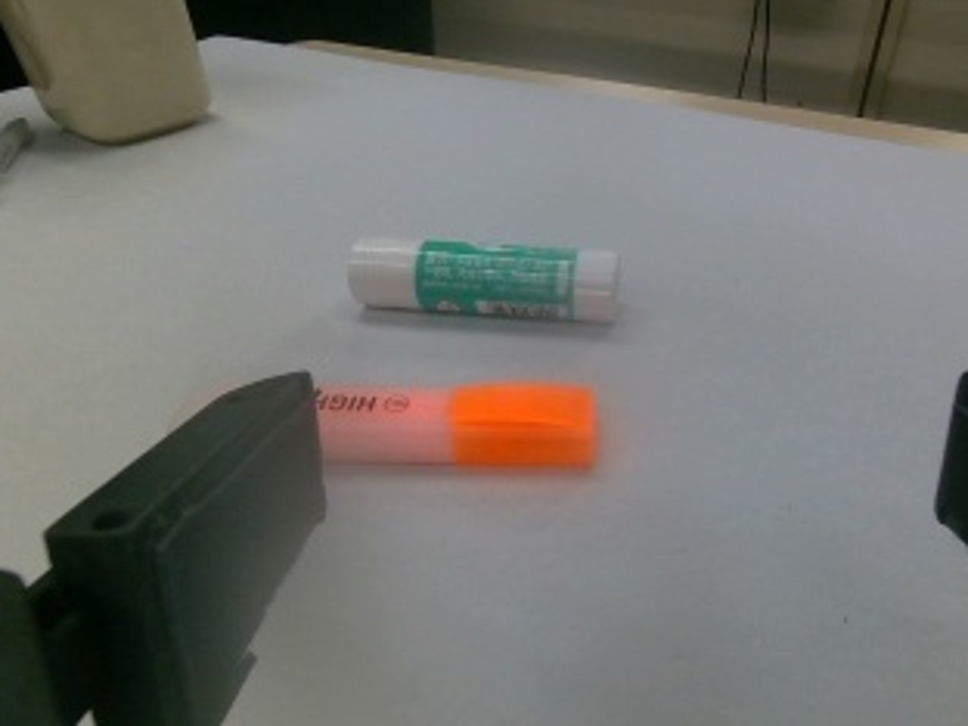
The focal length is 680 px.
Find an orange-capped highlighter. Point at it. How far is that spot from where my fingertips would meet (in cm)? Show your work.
Where the fingertips would meet: pixel (620, 392), depth ≈ 11.2 cm
Orange-capped highlighter: pixel (510, 423), depth ≈ 18.4 cm
Ahead = object depth - fingertip depth = 18.4 - 11.2 = 7.2 cm
Right of the fingertips ≈ -2.4 cm
Down from the fingertips ≈ 1.3 cm
Straight-line distance = √(ahead² + right² + down²) = √(7.2² + (-2.4)² + 1.3²) = 7.7 cm
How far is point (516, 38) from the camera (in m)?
1.60
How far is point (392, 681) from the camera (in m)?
0.14
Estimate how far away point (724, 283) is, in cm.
26.6
